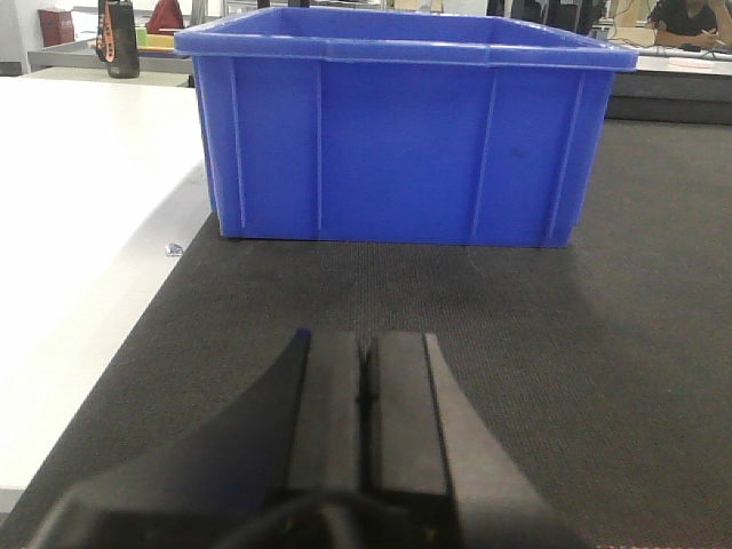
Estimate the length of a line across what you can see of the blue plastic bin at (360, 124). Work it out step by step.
Actual span ≈ 32.0 cm
Edge pixels: (201, 120), (599, 132)
Span in pixels = √((599 − 201)² + (132 − 120)²) = 398 px
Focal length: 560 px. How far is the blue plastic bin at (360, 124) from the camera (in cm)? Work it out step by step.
Distance = focal length × actual span / span in pixels = 560 × 32.0 / 398 = 45.0 cm
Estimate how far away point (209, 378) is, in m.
0.326
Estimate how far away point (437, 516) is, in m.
0.068
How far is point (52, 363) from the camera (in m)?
0.358
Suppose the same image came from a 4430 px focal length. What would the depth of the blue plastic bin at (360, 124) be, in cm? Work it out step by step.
Distance = focal length × actual span / span in pixels = 4430 × 32.0 / 398 = 356.2 cm
